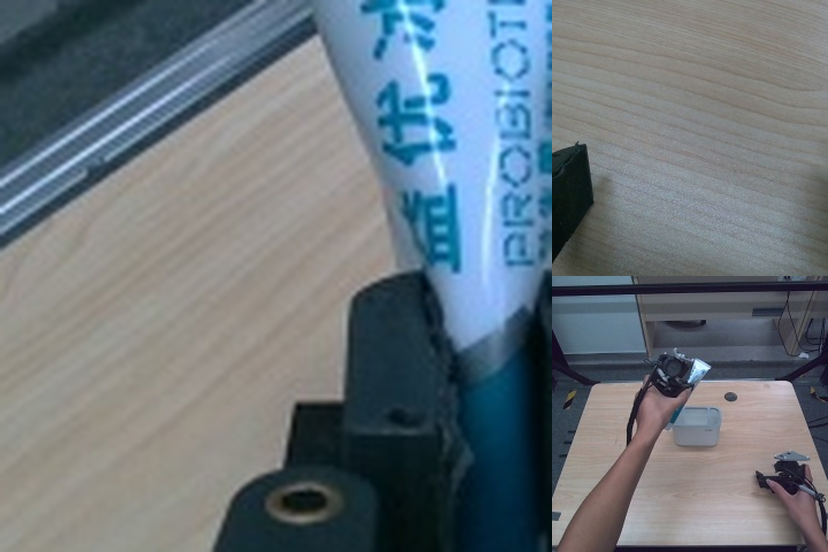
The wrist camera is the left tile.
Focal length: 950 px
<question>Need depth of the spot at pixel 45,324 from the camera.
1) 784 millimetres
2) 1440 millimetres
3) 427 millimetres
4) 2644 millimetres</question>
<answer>3</answer>
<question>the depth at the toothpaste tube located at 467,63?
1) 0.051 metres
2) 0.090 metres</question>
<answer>2</answer>
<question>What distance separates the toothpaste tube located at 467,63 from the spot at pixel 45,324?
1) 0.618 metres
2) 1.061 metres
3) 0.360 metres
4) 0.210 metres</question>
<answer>3</answer>
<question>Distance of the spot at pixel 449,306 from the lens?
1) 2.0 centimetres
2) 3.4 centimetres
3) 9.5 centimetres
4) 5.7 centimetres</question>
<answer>3</answer>
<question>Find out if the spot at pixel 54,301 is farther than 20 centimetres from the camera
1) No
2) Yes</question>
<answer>2</answer>
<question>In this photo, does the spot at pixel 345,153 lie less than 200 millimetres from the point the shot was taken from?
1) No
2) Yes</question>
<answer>1</answer>
